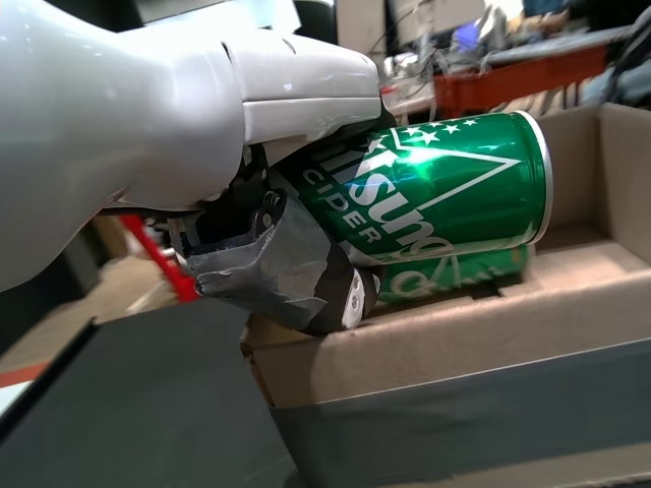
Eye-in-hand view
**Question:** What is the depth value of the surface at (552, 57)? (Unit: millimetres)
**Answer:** 1014 millimetres

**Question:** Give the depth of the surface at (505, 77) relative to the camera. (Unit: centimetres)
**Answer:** 103.3 centimetres

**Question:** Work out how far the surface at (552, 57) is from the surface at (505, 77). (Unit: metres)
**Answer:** 0.124 metres

